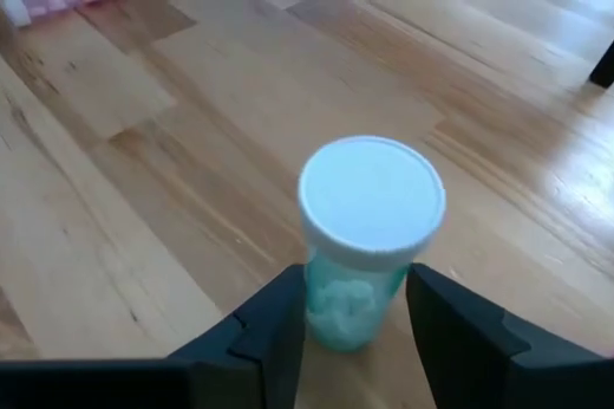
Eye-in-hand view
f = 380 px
- Robot, is the green medicine bottle seen at column 367, row 254 under 5.3 cm from your finger tips? (yes/no)
- Yes
